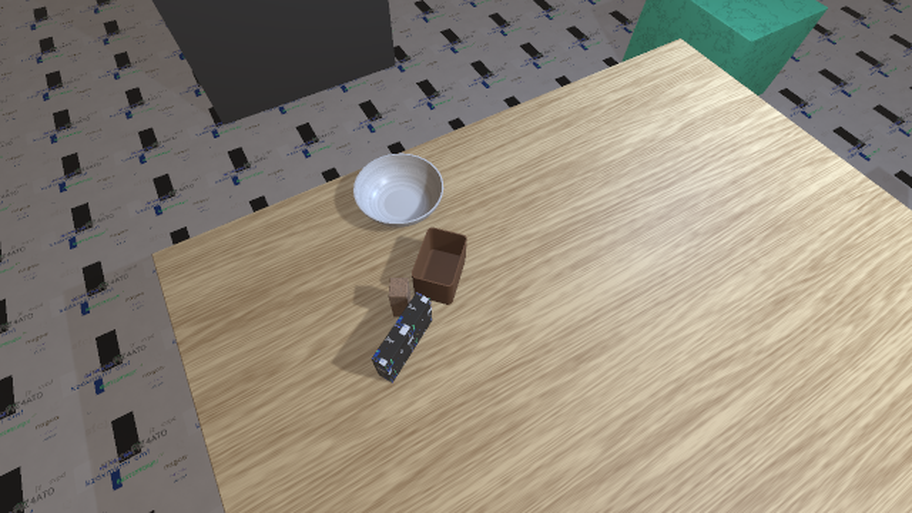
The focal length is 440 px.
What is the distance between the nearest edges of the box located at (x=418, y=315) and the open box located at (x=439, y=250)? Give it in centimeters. About 3 cm
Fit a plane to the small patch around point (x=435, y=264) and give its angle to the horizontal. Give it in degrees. About 1°
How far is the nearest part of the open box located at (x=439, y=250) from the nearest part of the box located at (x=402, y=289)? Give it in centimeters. About 1 cm
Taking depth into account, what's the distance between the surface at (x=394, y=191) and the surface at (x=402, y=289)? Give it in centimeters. About 27 cm
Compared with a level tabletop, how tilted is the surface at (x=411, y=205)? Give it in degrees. About 1°
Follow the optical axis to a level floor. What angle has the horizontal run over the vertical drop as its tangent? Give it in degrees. About 30°
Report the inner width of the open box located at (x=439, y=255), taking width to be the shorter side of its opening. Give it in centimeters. About 7 cm
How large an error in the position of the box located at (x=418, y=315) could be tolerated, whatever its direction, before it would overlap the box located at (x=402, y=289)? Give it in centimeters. About 1 cm
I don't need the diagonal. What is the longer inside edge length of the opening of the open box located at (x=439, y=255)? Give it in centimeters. About 10 cm
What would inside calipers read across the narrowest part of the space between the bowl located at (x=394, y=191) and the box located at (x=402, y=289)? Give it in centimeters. About 12 cm
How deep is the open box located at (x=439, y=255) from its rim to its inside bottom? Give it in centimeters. About 7 cm
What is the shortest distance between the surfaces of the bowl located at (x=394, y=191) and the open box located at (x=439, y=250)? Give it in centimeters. About 4 cm
